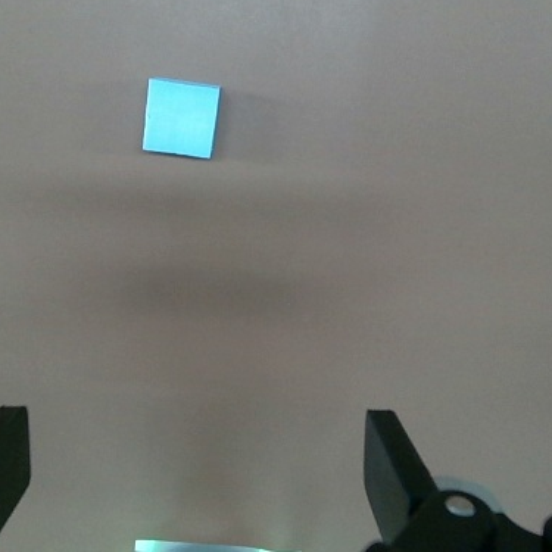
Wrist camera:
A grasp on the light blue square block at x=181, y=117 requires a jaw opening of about 61 millimeters.
